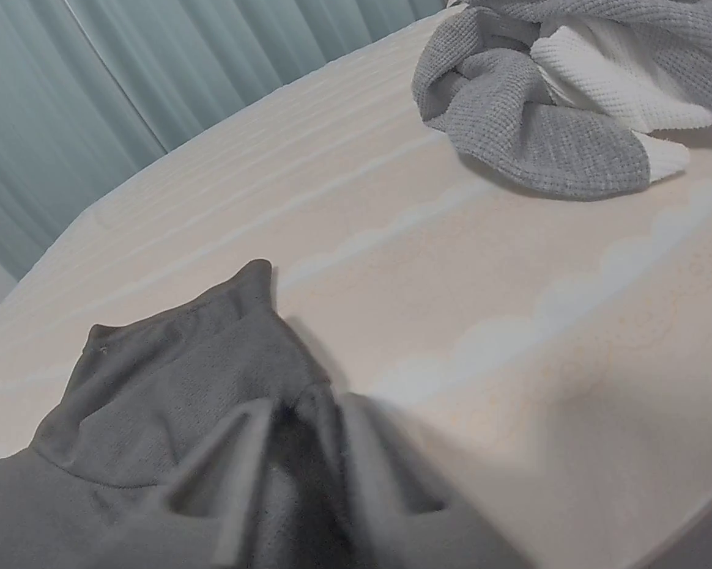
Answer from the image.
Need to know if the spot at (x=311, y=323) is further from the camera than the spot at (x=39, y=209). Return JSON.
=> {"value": false}
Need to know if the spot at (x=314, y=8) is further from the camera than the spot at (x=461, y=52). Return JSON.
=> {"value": true}
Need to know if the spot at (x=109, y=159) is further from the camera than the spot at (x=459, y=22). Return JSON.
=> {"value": true}
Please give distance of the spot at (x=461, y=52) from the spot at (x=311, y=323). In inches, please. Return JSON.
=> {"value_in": 8.0}
